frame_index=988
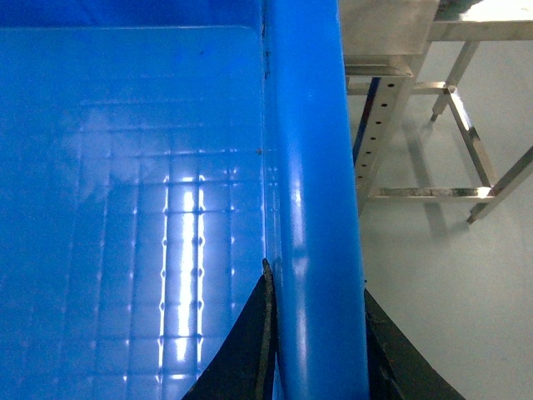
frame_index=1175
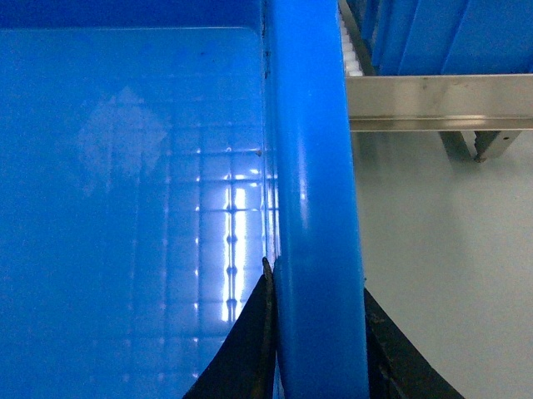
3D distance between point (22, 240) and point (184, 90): 15.3 centimetres
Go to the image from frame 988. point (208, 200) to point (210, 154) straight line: 3.3 centimetres
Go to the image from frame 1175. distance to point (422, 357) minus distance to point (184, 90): -18.1 centimetres
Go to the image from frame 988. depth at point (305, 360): 6.4 centimetres
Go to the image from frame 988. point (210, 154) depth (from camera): 23.9 centimetres
